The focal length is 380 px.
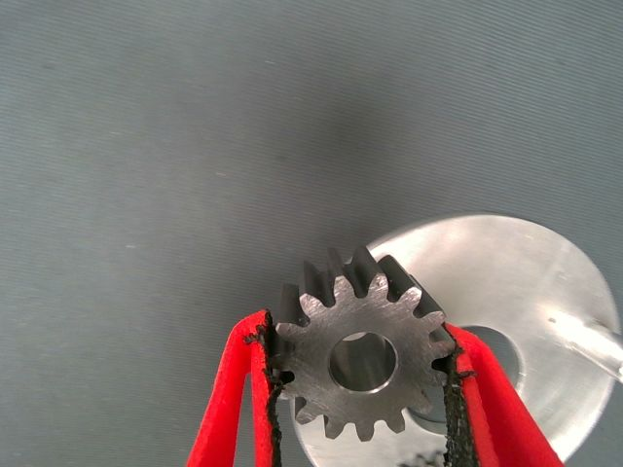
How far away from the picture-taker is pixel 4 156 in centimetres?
11.6

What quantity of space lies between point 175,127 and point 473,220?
0.341 ft

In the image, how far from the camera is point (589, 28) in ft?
0.422

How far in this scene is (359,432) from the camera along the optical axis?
90 mm

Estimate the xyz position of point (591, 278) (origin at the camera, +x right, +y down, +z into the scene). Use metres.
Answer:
(0.104, 0.016, 0.143)

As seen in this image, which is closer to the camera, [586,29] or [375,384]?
[375,384]

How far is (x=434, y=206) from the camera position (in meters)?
0.137

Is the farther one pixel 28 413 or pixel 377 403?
pixel 28 413

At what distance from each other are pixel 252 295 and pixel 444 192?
78 millimetres

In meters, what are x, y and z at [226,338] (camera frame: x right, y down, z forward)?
(-0.034, 0.037, 0.139)

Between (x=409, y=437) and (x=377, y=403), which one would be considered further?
(x=409, y=437)

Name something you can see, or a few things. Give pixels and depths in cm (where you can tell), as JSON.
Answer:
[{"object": "disc", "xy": [506, 292], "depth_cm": 14.0}, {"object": "held gear", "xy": [362, 362]}]

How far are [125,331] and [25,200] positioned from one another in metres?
0.053

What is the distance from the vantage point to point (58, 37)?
11.0 cm

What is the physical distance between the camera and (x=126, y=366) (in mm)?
137

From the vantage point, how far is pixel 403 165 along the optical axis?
0.433 ft

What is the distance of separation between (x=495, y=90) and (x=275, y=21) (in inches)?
3.04

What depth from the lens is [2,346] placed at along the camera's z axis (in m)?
0.130
